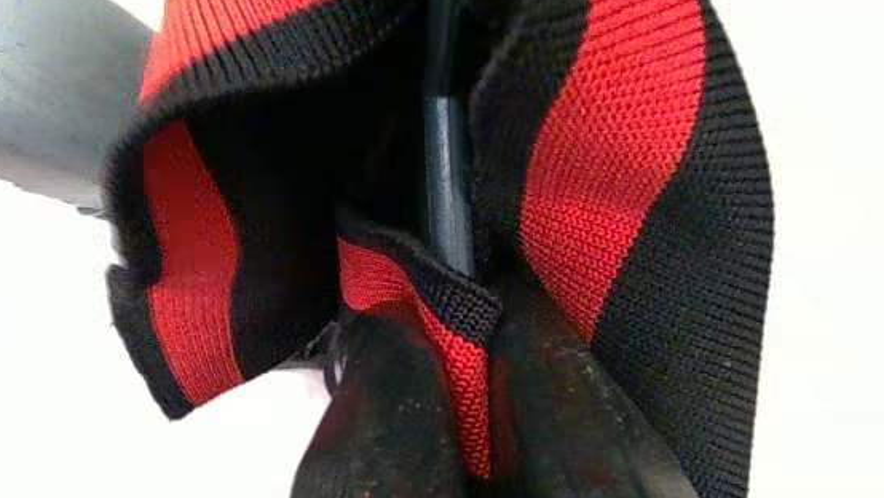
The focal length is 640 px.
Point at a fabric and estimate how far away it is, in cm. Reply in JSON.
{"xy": [248, 252], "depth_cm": 9.1}
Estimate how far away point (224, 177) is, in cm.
8.1
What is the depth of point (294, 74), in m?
0.07
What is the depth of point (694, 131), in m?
0.07
